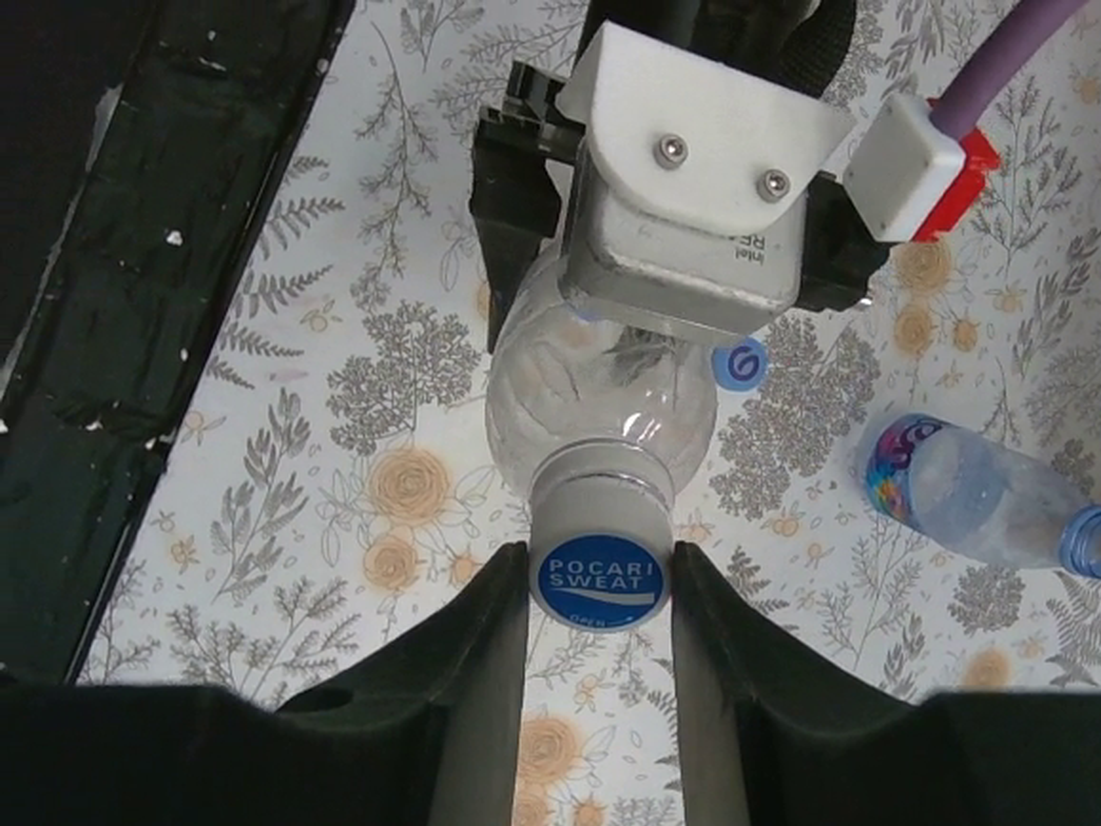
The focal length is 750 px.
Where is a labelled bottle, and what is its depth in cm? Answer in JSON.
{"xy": [982, 499], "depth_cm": 35.4}
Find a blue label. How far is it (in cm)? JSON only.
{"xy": [601, 581], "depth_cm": 14.3}
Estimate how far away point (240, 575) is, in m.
0.366
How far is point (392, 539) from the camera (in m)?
0.384
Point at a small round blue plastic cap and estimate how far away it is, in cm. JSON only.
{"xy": [1100, 541], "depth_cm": 31.3}
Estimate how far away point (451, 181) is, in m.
0.363
